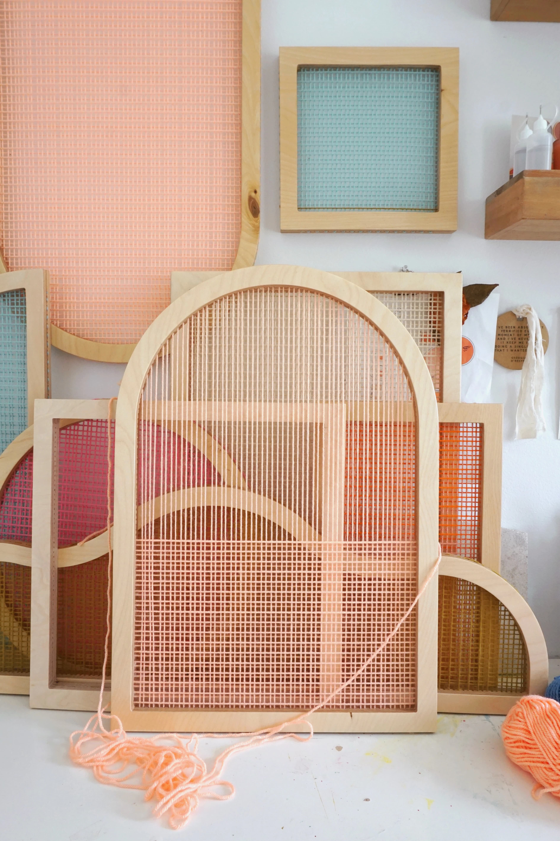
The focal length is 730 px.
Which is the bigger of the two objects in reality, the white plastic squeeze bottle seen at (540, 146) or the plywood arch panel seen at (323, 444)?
the plywood arch panel
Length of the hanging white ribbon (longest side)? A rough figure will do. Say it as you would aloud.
eighteen centimetres
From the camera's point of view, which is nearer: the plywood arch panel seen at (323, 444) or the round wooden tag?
the plywood arch panel
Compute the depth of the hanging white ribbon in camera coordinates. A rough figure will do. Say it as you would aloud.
one hundred three centimetres
